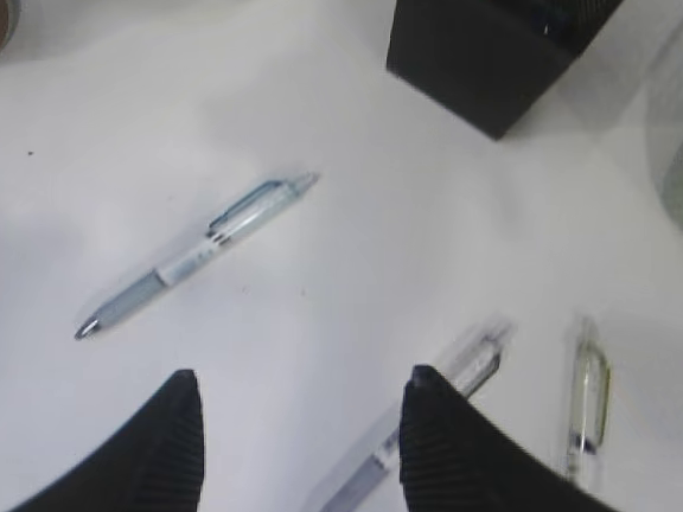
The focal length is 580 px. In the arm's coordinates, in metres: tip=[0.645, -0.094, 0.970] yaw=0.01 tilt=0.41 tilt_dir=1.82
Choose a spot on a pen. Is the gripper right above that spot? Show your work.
Pen: pixel (273, 196)
Where the gripper would land: (328, 299)
Error right in the picture ≈ -0.029 m
Error up in the picture ≈ 0.053 m
Picture right, in the arm's axes = (cos(yaw), sin(yaw)) = (cos(0.01), sin(0.01)) = (1.000, 0.010)
Picture up, in the arm's axes = (-sin(yaw), cos(yaw)) = (-0.010, 1.000)
Move = error right · picture right + error up · picture up = -0.029 · (1.000, 0.010) + 0.053 · (-0.010, 1.000) = (-0.030, 0.053) m
Target = tip + move = (0.645, -0.094) + (-0.030, 0.053) = (0.615, -0.041) m
Length of the move = √((-0.030)² + 0.053²) = 0.061 m
Lined up (within 0.02 m)? 0.061 ≥ 0.02, so no
